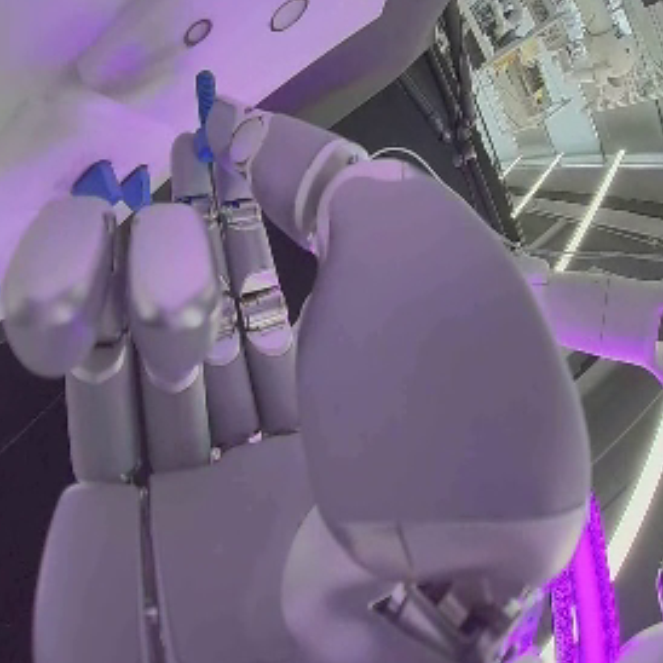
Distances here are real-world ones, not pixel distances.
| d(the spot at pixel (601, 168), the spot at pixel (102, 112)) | 466.2 centimetres. |
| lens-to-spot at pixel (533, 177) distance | 354.3 centimetres. |
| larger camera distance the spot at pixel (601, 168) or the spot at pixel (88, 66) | The spot at pixel (601, 168). |
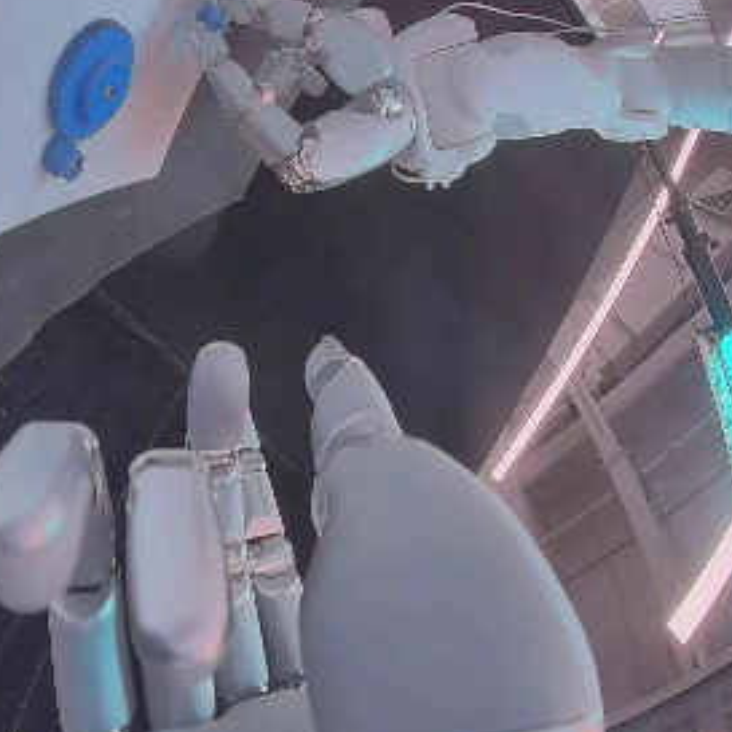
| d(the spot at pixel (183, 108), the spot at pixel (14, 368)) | 60.8 centimetres. |
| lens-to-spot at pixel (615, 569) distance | 194.4 centimetres. |
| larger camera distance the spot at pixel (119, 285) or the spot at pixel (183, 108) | The spot at pixel (119, 285). |
